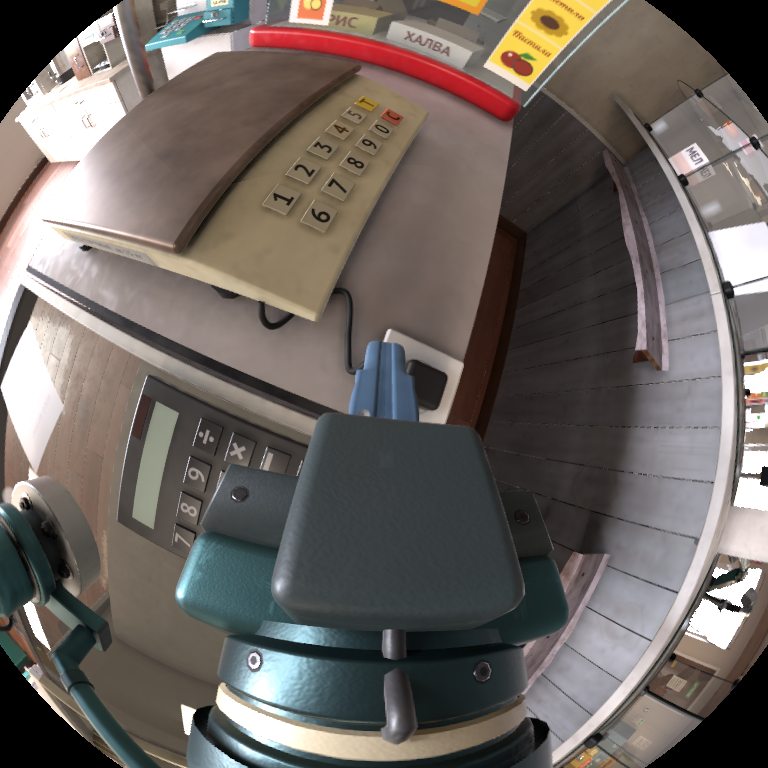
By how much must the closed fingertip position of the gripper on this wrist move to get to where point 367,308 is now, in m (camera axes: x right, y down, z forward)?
(-0.016, -0.054, 0.093)

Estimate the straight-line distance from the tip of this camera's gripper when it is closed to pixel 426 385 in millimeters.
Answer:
74

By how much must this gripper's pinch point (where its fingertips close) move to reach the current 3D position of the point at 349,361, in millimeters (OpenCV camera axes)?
(-30, -2, 73)

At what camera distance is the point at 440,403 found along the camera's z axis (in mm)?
259

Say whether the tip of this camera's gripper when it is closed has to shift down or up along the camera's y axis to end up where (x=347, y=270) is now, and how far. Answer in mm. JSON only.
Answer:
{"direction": "up", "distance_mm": 94}

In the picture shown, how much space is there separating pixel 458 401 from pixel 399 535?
135.2 cm

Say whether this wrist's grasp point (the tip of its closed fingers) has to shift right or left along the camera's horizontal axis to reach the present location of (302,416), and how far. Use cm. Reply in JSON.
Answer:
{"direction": "left", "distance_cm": 7.3}

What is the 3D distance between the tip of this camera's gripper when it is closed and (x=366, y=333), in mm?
97

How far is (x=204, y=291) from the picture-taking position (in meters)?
0.221

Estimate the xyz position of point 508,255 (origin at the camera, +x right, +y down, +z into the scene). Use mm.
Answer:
(783, -808, 1513)

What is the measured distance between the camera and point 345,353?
24.3 cm

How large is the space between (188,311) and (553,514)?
3.243 ft

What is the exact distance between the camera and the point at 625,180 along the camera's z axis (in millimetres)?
615

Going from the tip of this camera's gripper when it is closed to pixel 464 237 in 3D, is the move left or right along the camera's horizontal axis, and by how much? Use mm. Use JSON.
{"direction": "right", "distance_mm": 97}

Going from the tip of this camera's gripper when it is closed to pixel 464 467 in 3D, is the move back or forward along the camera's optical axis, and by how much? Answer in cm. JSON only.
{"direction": "back", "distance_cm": 12.5}

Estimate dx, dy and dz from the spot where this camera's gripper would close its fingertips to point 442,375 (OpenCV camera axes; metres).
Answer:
(0.049, 0.010, 0.068)

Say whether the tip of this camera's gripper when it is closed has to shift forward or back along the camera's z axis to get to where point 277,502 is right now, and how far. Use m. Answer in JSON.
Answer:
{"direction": "back", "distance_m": 0.113}

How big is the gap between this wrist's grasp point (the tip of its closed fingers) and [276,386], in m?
0.118

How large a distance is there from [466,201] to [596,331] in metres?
0.804

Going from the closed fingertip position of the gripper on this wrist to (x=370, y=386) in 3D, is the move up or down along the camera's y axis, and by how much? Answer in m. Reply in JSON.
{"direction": "down", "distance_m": 0.019}
